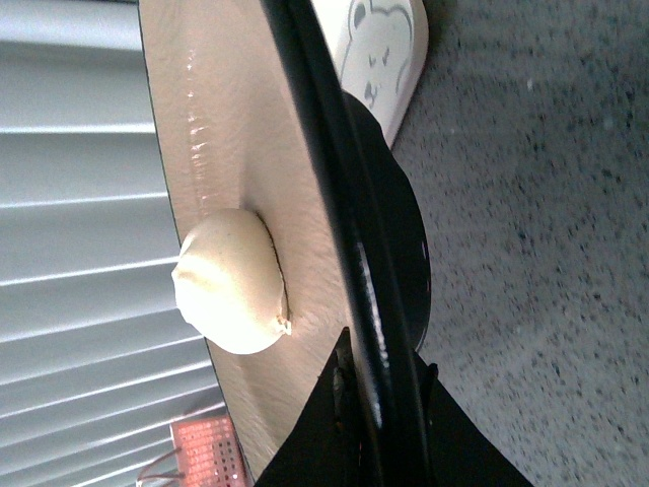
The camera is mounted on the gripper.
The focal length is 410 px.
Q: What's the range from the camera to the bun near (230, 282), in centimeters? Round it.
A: 15 cm
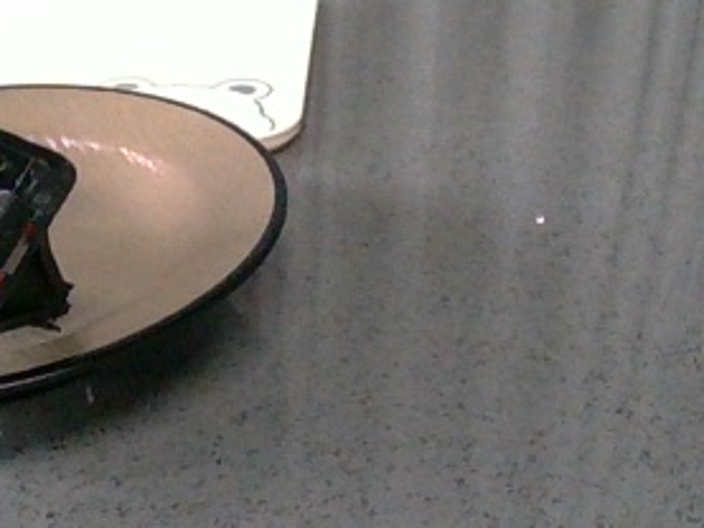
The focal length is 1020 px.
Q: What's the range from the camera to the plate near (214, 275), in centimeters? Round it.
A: 32 cm
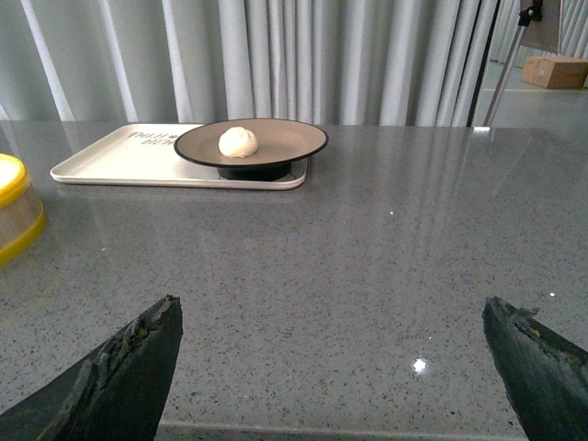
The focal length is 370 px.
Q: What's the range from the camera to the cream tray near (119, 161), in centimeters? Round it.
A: 60 cm
